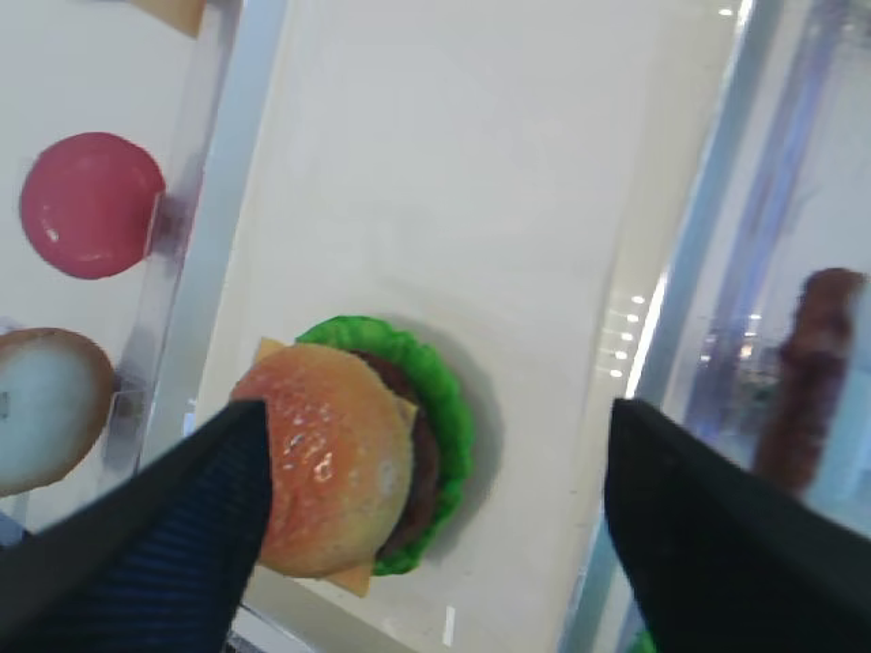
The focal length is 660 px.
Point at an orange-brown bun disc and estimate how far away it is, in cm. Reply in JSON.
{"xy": [340, 441], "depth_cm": 24.7}
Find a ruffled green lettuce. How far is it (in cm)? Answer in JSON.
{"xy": [349, 332], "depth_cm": 31.6}
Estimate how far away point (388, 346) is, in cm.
30.4
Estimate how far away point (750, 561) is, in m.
0.071
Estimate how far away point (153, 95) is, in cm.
41.9
